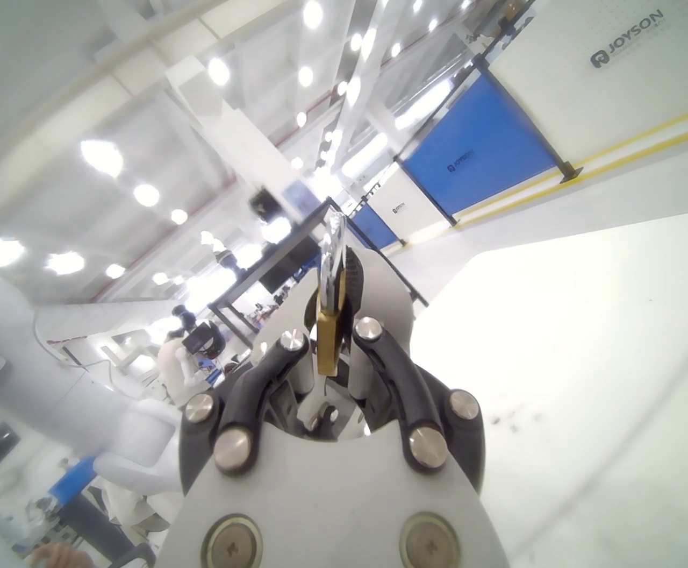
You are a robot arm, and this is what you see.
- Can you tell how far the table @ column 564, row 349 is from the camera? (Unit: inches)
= 12
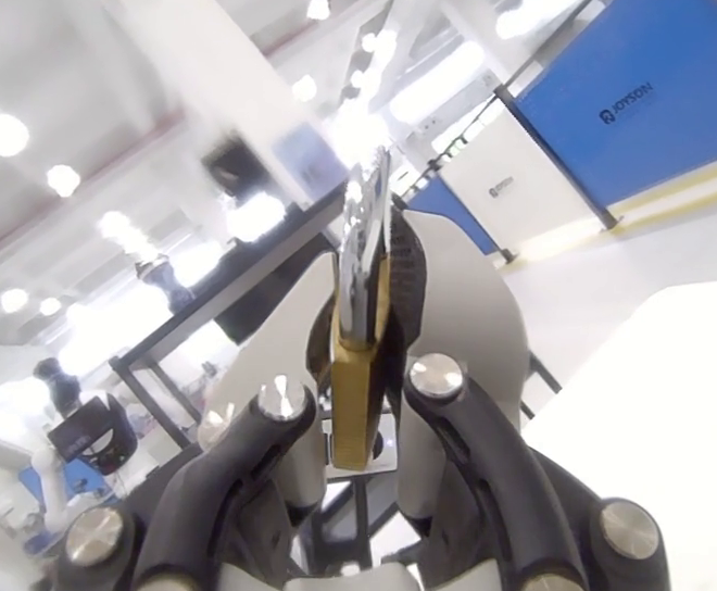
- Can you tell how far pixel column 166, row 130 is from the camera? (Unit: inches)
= 181
